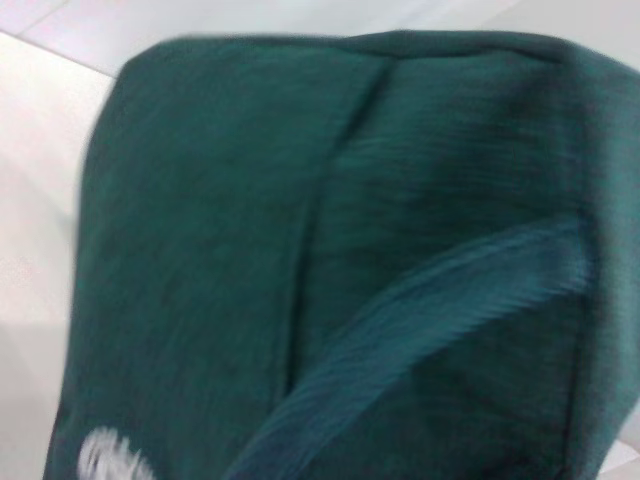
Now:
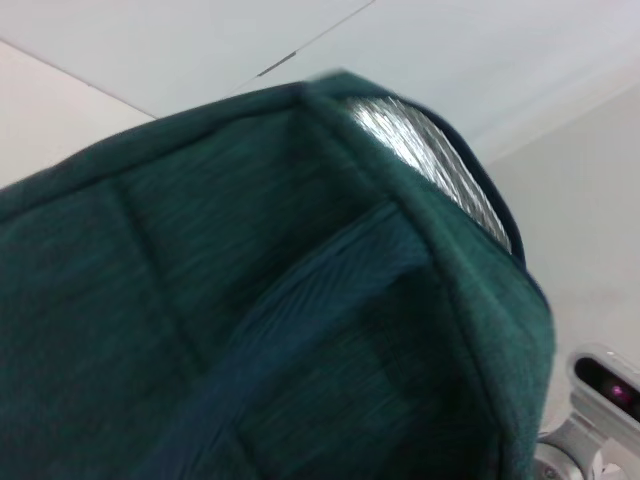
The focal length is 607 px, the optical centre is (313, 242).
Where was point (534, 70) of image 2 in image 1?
out of view
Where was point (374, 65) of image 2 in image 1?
out of view
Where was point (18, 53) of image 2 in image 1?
out of view
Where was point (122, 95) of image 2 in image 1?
out of view
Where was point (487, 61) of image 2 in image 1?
out of view
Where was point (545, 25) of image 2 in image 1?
out of view
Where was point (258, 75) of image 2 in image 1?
out of view
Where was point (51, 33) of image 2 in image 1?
out of view
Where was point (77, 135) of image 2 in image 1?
out of view
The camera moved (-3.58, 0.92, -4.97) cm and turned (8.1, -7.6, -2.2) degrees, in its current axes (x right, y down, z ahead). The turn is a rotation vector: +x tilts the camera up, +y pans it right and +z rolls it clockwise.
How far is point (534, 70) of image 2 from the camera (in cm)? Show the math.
Match in image 1: out of view, so can't triangulate
Estimated depth ≈ 97.3 cm
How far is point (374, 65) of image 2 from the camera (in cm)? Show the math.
Match in image 1: out of view, so can't triangulate
Estimated depth ≈ 70.3 cm
